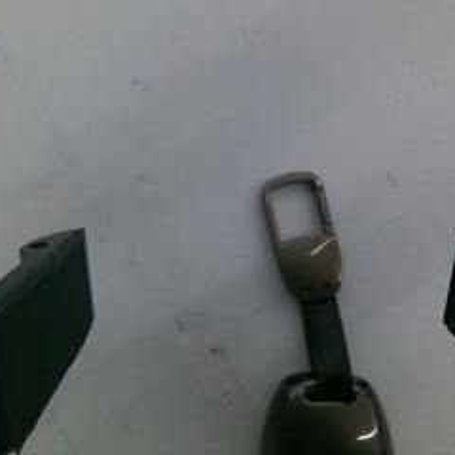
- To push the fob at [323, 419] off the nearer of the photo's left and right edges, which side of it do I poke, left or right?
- left
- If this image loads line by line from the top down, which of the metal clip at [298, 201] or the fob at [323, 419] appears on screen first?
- the metal clip
